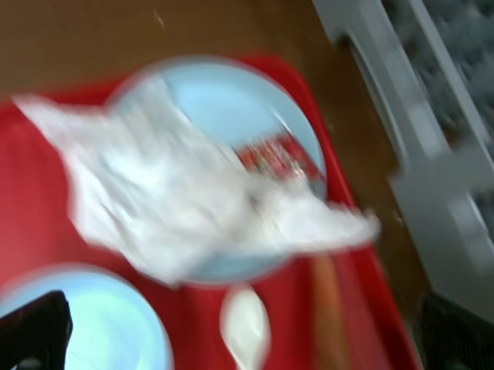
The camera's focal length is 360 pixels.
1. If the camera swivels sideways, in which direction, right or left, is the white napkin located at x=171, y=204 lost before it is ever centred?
Right
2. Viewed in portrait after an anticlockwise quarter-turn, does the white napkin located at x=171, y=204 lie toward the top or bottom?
Bottom
